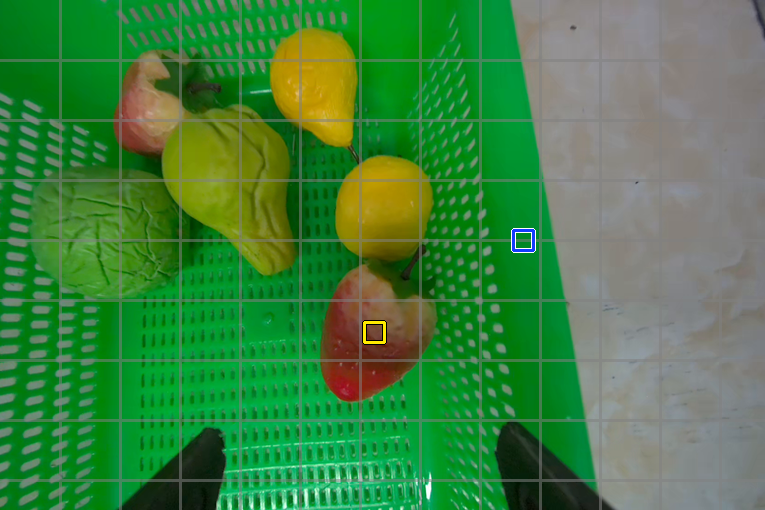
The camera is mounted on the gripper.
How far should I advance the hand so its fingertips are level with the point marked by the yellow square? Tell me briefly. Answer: 57 mm in the pointing direction.
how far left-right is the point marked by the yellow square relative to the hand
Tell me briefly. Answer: Looks like 8 mm right.
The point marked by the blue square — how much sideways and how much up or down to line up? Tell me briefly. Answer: Roughly 60 mm right and 44 mm up.
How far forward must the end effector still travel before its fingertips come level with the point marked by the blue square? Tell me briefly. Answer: 41 mm or so.
